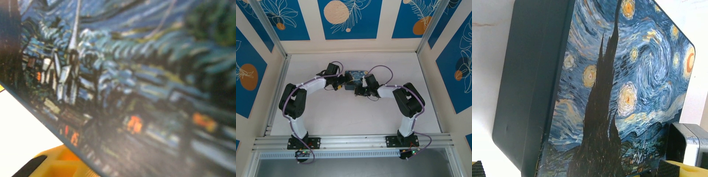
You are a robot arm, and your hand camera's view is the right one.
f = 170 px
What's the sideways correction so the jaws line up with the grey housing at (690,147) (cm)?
right: 9.4 centimetres

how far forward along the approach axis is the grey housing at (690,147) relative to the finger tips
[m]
about 0.037 metres

